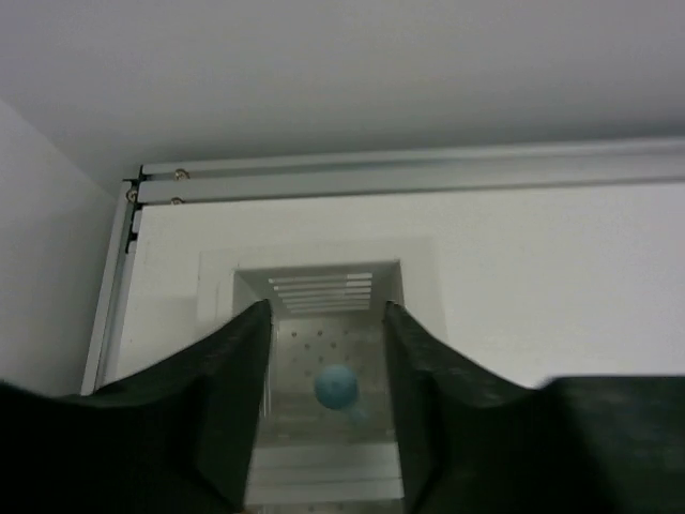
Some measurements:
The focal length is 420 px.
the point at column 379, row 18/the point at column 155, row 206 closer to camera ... The point at column 379, row 18
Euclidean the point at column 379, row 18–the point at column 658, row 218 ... 10.1 inches
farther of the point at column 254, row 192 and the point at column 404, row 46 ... The point at column 254, row 192
